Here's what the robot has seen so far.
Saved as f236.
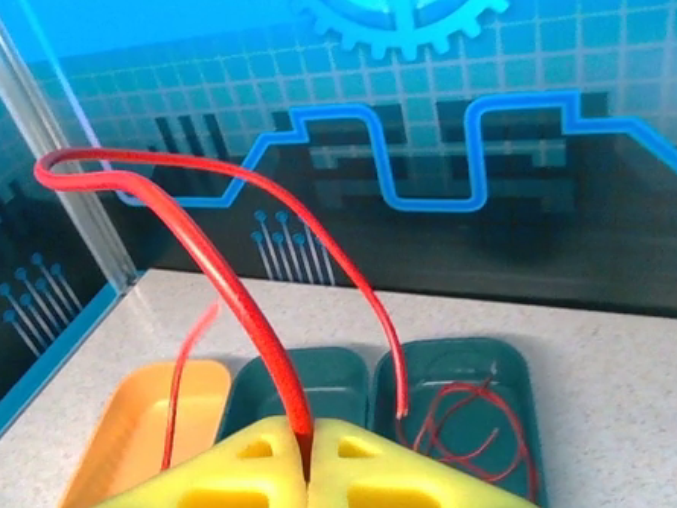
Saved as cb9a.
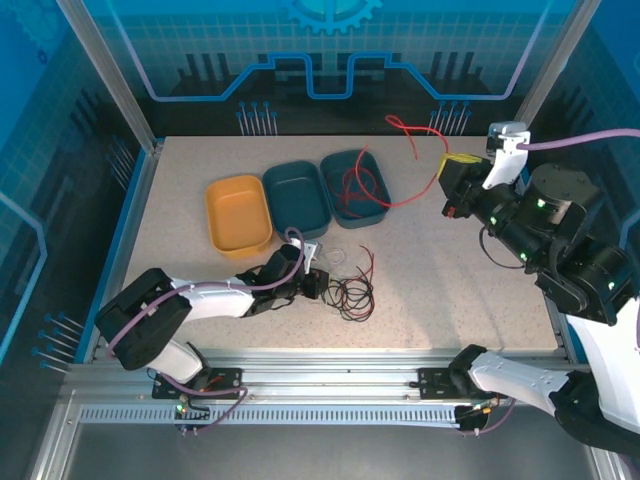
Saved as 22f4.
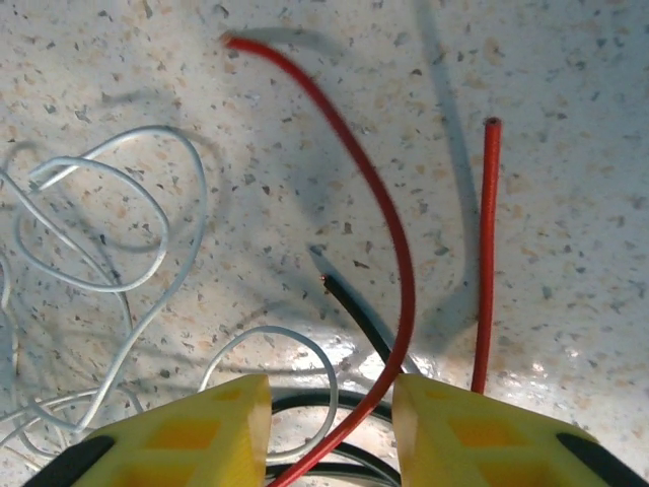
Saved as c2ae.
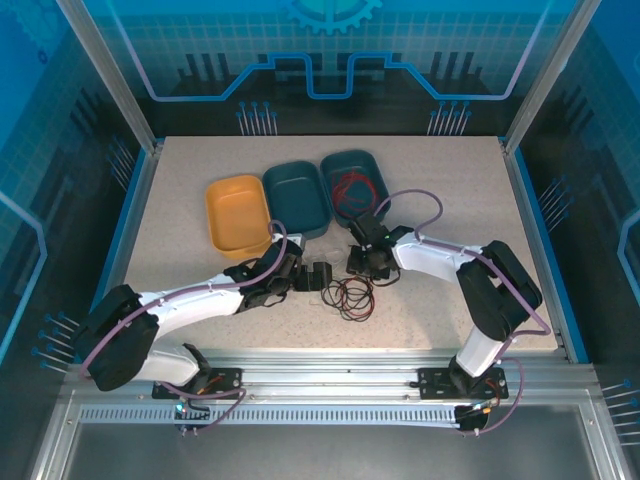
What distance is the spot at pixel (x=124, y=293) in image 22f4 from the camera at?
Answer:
5.0in.
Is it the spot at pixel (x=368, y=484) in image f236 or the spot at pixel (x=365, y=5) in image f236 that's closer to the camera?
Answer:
The spot at pixel (x=368, y=484) in image f236.
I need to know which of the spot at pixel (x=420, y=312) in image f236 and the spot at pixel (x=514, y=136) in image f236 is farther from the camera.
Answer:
The spot at pixel (x=420, y=312) in image f236.
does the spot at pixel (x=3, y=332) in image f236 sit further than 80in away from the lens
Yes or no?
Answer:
No.
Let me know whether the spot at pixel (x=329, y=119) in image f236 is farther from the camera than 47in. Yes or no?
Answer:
No.
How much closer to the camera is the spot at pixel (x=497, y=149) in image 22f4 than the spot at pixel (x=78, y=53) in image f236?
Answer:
28.5in.
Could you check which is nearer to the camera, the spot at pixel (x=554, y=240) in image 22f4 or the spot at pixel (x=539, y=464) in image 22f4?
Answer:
The spot at pixel (x=539, y=464) in image 22f4.
